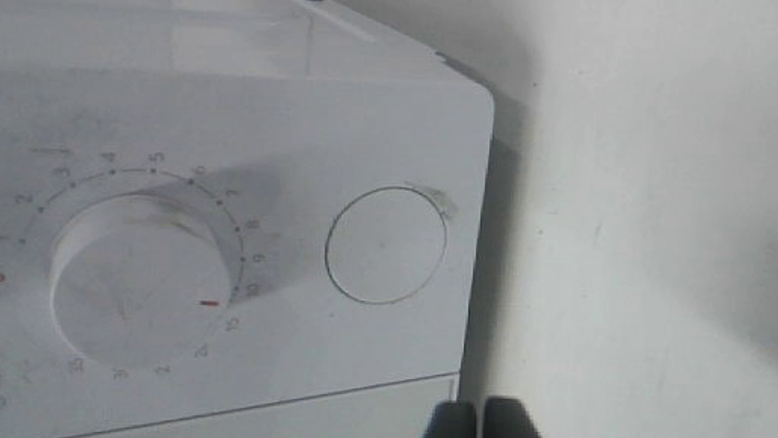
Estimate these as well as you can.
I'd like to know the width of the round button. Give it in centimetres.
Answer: Around 3.4 centimeters across.
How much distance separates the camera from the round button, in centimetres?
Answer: Somewhere near 20.8 centimeters.
